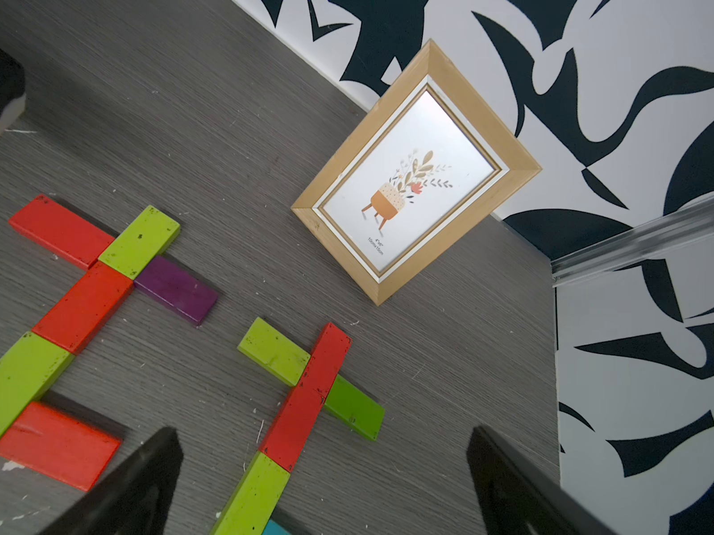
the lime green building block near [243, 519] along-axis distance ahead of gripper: 5.3 cm
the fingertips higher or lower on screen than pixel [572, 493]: higher
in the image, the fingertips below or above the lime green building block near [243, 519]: above
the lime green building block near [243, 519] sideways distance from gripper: left 6.2 cm
